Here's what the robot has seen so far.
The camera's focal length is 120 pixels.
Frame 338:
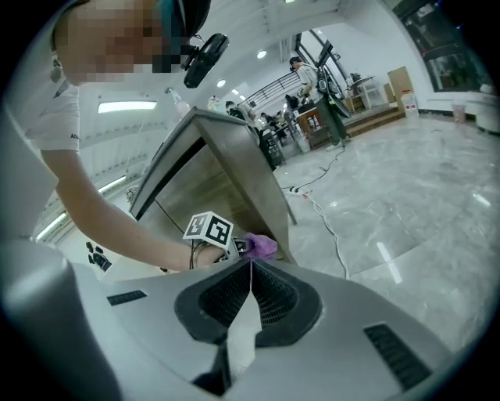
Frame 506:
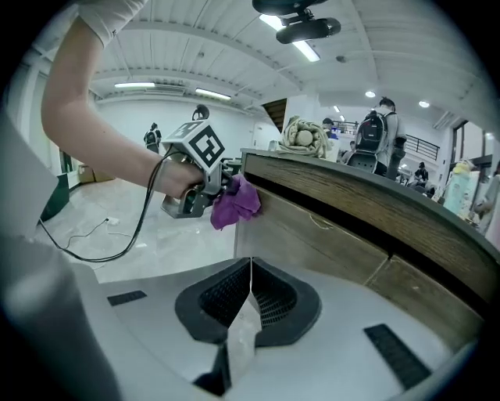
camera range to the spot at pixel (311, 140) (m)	0.18
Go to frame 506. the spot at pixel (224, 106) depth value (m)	3.85
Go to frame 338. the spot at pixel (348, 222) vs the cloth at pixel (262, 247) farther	spot at pixel (348, 222)
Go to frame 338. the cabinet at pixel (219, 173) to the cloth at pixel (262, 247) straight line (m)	0.23
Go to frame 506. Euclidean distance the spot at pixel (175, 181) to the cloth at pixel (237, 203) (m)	0.14
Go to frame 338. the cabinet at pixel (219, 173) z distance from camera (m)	0.30
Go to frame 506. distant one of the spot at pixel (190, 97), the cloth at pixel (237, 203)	spot at pixel (190, 97)
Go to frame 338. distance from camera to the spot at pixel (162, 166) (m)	0.32
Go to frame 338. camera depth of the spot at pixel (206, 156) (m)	0.28
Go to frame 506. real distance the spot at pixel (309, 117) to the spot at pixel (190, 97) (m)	3.91
